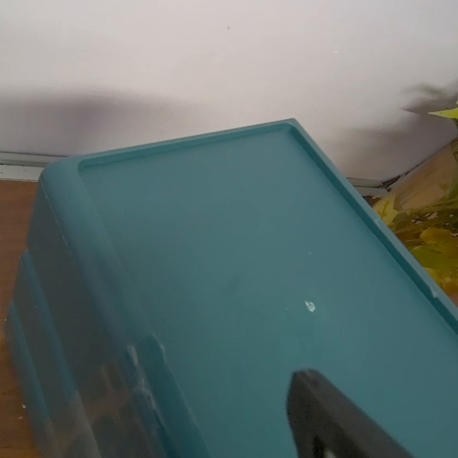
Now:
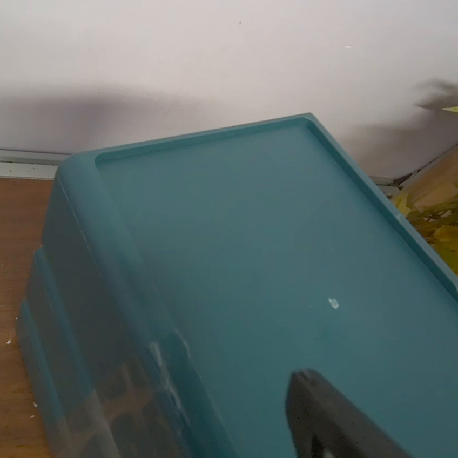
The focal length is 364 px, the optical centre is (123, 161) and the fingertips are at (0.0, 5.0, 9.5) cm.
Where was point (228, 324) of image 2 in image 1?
[206, 326]
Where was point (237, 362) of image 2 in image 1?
[214, 364]
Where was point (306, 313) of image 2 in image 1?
[282, 315]
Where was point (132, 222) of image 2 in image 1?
[112, 227]
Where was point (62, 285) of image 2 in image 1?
[45, 288]
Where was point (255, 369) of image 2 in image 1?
[232, 371]
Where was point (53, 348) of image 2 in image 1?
[38, 350]
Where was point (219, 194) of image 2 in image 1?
[200, 199]
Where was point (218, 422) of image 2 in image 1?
[192, 422]
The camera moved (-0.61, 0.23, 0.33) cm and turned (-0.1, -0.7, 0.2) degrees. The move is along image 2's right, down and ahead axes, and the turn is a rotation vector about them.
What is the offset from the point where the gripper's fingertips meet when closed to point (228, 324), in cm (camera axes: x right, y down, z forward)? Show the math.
In image 1: (206, 326)
Lens distortion: small
Without the rotation = (206, 326) rotated by (0.1, 0.7, -0.2) degrees = (211, 325)
Shift in x = 211 - 228 = -17 px
Pixels from centre = 211 - 123 = 88 px
Depth = (focal length · move right - pixels from centre · move ahead) / shift = (364 · (-0.61) - 88 · 0.33) / (-17) = (-222.04 - 29.04) / (-17) = -251.08 / (-17) = 14.8 cm
Right of the camera ≈ 4.3 cm
Down from the camera ≈ 6.2 cm
From the fingertips = (right, down, depth) - fingertips = (4.3, 6.2, 14.8) - (0.0, 5.0, 9.5) = (4.3, 1.2, 5.3) cm
Between the fingers? no
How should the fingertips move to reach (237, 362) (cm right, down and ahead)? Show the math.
In image 1: (214, 364)
Lens distortion: small
Without the rotation = (214, 364) rotated by (0.1, 0.7, -0.2) degrees = (219, 363)
Shift in x = 219 - 237 = -18 px
Pixels from centre = 219 - 123 = 96 px
Depth = (focal length · move right - pixels from centre · move ahead) / shift = (364 · (-0.61) - 96 · 0.33) / (-18) = (-222.04 - 31.68) / (-18) = -253.72 / (-18) = 14.1 cm
Right of the camera ≈ 4.4 cm
Down from the camera ≈ 7.2 cm
From the fingertips = (right, down, depth) - fingertips = (4.4, 7.2, 14.1) - (0.0, 5.0, 9.5) = (4.4, 2.2, 4.6) cm
Between the fingers? no
